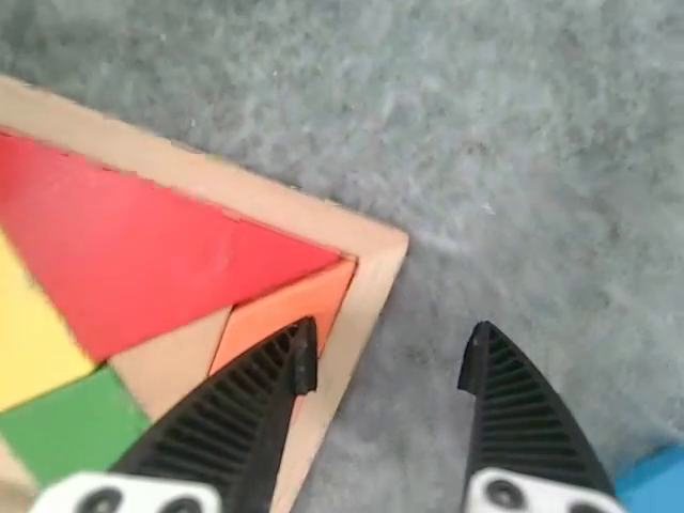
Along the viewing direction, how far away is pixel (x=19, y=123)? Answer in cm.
It's roughly 10.6 cm from the lens.
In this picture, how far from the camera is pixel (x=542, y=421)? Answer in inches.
That's 3.5 in.
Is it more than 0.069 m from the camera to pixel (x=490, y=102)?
Yep
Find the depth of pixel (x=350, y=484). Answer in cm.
I'd estimate 14.9 cm.
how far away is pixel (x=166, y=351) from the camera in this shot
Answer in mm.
Depth: 124 mm.
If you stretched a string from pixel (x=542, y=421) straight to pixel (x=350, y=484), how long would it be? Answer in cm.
Just about 8.0 cm.
